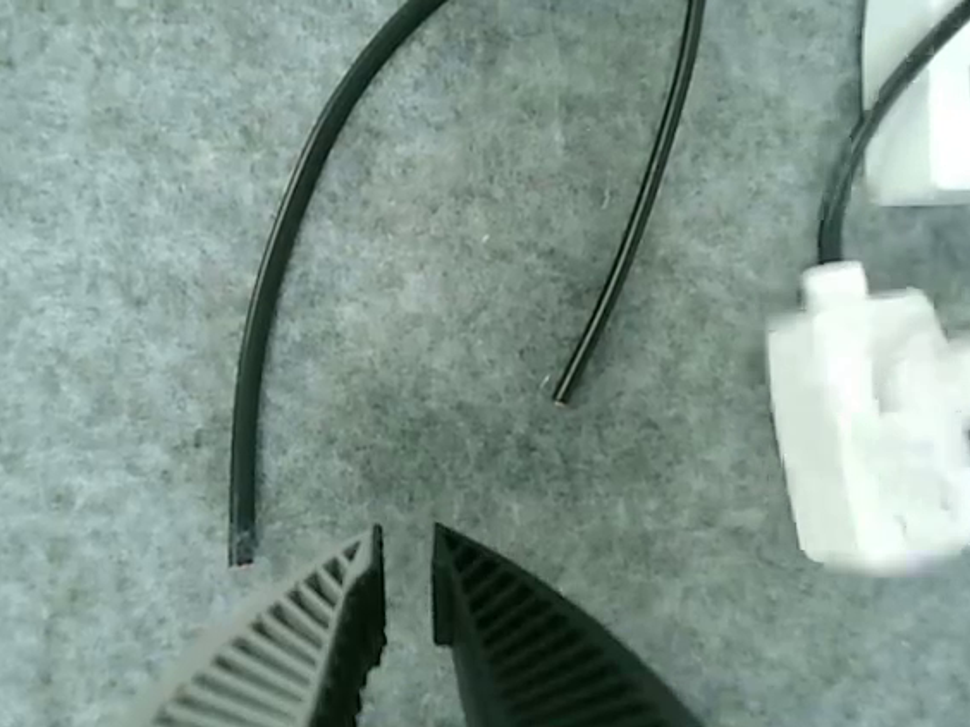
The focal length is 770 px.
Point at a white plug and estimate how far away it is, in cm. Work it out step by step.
Position in the image: (876, 399)
Opposite edges: (839, 566), (911, 290)
Span in pixels = √((911 − 839)² + (566 − 290)²) = 285 px
Physical span ≈ 5.5 cm
Distance from the camera = focal length × physical span / span in pixels = 770 × 5.5 / 285 = 14.9 cm
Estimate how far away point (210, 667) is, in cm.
9.1
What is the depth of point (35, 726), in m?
0.14
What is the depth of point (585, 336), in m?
0.15
